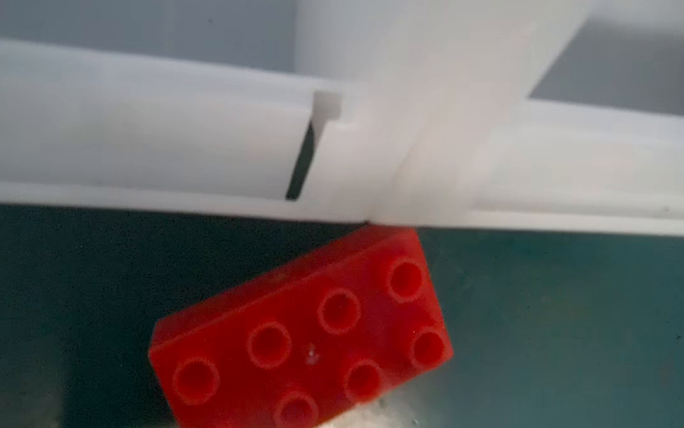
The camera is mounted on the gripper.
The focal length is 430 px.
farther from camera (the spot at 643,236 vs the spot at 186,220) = spot at 643,236
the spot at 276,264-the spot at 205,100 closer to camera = spot at 205,100
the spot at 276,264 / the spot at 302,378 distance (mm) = 28
